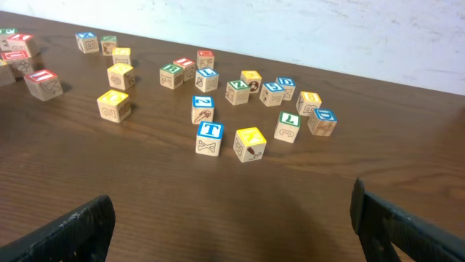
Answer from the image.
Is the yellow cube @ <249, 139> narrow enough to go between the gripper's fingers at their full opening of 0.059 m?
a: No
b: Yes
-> b
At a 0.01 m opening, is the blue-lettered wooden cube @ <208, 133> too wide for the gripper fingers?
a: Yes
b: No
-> a
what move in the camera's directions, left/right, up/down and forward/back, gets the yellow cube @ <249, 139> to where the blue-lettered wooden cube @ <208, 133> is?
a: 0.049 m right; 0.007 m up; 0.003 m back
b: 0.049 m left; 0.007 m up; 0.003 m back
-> b
